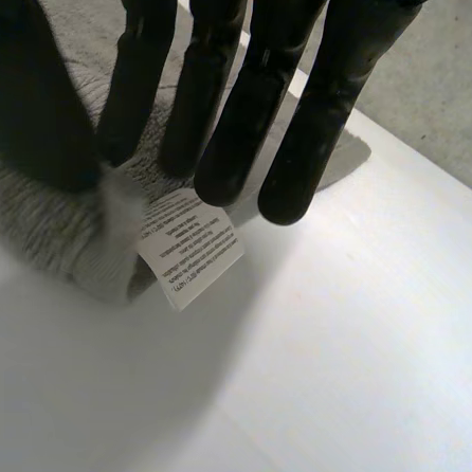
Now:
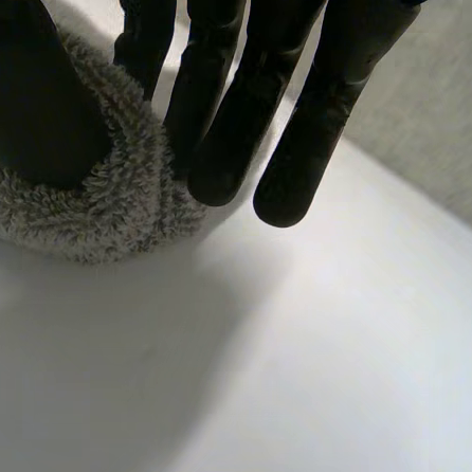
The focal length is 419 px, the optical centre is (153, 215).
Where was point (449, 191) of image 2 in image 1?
[421, 131]
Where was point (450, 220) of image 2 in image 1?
[421, 161]
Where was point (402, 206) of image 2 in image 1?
[372, 147]
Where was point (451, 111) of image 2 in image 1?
[424, 48]
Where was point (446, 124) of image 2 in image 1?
[418, 62]
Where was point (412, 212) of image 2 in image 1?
[381, 152]
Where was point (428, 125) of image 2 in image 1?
[401, 64]
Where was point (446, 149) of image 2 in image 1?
[418, 88]
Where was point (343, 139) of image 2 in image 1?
hidden
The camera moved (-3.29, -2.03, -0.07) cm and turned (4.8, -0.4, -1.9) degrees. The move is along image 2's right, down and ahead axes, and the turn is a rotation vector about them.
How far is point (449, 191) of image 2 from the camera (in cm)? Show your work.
Match in image 1: (421, 131)
Lens distortion: small
With the camera's turn undone = (421, 131) rotated by (-4.8, 0.4, 1.9) degrees = (424, 176)
Shift in x = 424 - 449 = -25 px
Pixels from centre = 424 - 153 = 271 px
Depth = (focal length · move right - pixels from centre · move ahead) / shift = (419 · (-3.29) - 271 · (-0.07)) / (-25) = (-1378.51 - (-18.97)) / (-25) = -1359.54 / (-25) = 54.4 cm
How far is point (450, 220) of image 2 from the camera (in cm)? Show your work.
Match in image 1: (421, 161)
Lens distortion: small
With the camera's turn undone = (421, 161) rotated by (-4.8, 0.4, 1.9) degrees = (424, 205)
Shift in x = 424 - 450 = -26 px
Pixels from centre = 424 - 153 = 271 px
Depth = (focal length · move right - pixels from centre · move ahead) / shift = (419 · (-3.29) - 271 · (-0.07)) / (-26) = (-1378.51 - (-18.97)) / (-26) = -1359.54 / (-26) = 52.3 cm
